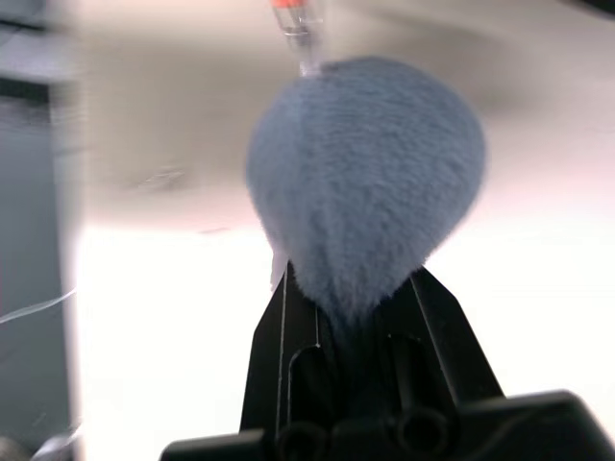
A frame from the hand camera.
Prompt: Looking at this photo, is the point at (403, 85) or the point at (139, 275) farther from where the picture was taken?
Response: the point at (139, 275)

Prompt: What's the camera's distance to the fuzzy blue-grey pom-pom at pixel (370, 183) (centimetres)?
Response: 6.4 centimetres

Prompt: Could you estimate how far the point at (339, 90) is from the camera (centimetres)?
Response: 7.1 centimetres

